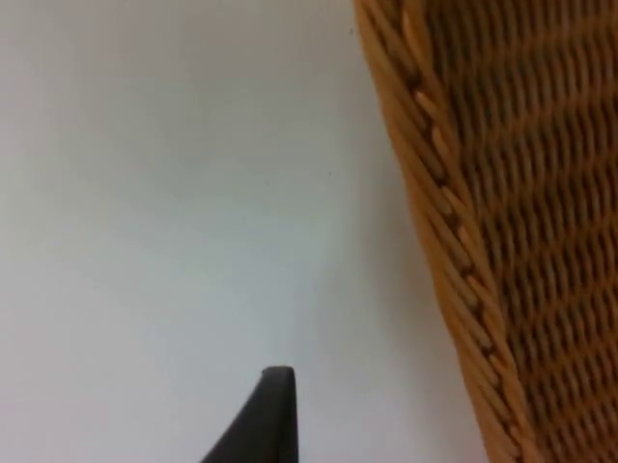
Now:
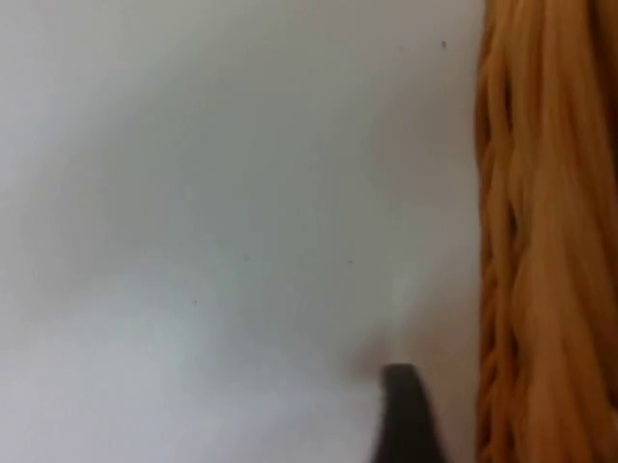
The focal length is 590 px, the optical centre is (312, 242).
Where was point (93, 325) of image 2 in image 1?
[199, 241]
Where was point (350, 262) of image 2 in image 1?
[338, 173]
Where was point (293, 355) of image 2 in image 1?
[318, 238]
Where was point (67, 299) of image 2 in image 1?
[181, 228]
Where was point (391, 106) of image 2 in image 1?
[338, 73]
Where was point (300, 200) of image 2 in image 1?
[298, 142]
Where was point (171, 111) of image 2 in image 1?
[213, 107]
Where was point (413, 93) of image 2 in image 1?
[350, 61]
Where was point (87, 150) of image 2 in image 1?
[173, 141]
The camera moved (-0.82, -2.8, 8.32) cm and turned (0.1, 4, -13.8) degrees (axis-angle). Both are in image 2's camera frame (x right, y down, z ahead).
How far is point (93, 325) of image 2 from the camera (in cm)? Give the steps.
Match in image 1: (199, 241)
Lens distortion: small
Corrected for the turn = (199, 241) rotated by (-0.1, -4, 13.8) degrees = (160, 210)
Parallax in y = 210 - 325 = -115 px
Pixels from centre = 210 - 242 = -32 px
Depth = (focal length * move down - pixels from centre * move ahead) / parallax = (590 * (-2.8) - (-32) * 8.32) / (-115) = (-1652 - (-266.24)) / (-115) = -1385.76 / (-115) = 12.1 cm
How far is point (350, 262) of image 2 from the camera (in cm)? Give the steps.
Match in image 1: (338, 173)
Lens distortion: small
Corrected for the turn = (338, 173) rotated by (-0.1, -4, 13.8) degrees = (313, 177)
Parallax in y = 177 - 262 = -85 px
Pixels from centre = 177 - 242 = -65 px
Depth = (focal length * move down - pixels from centre * move ahead) / parallax = (590 * (-2.8) - (-65) * 8.32) / (-85) = (-1652 - (-540.8)) / (-85) = -1111.2 / (-85) = 13.1 cm
